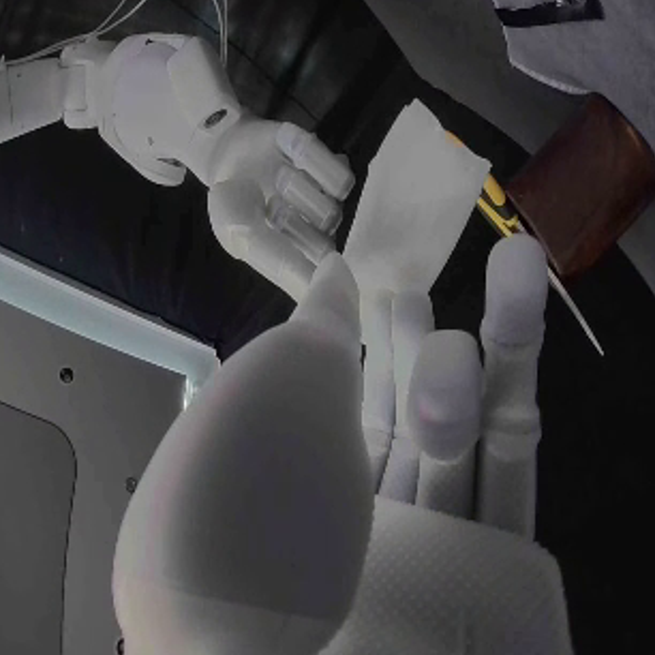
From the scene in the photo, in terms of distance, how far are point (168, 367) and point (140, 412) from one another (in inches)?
10.82

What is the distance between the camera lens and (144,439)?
49.15 inches

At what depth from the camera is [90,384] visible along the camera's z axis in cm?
115.6

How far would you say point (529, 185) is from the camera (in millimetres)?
170

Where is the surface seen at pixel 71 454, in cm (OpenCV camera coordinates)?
(-119.1, 45.4, 96.8)

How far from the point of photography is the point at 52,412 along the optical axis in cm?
96.8

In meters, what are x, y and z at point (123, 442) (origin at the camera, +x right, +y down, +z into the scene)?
(-1.015, 0.442, 1.170)

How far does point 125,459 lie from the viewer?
1144 mm

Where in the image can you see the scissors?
[489, 204]

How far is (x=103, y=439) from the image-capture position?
3.630 feet

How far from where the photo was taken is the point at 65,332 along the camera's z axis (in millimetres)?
1136

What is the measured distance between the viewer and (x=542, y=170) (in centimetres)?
16.4

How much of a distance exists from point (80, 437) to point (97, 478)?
0.591ft

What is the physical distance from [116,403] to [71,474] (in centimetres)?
37.4

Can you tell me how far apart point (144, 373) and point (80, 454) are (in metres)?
0.499

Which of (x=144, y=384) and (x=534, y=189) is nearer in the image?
(x=534, y=189)

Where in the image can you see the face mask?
(418,193)
